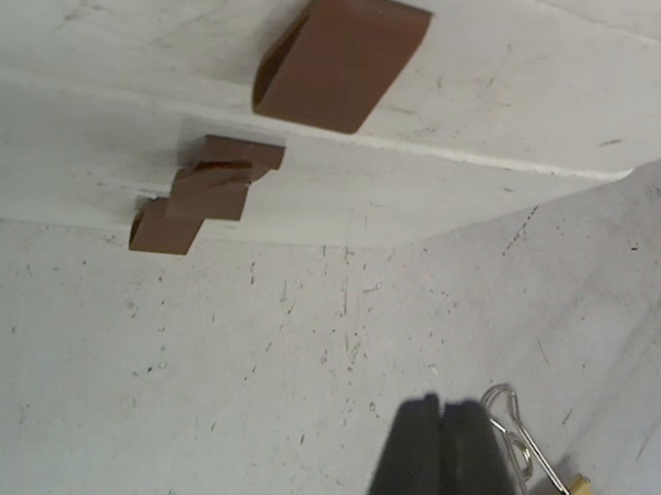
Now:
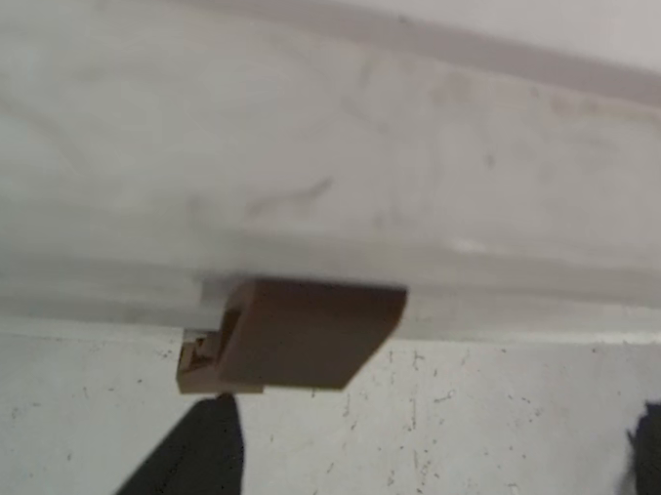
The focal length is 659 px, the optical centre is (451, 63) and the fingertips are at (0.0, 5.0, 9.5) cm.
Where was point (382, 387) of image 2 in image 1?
[316, 277]
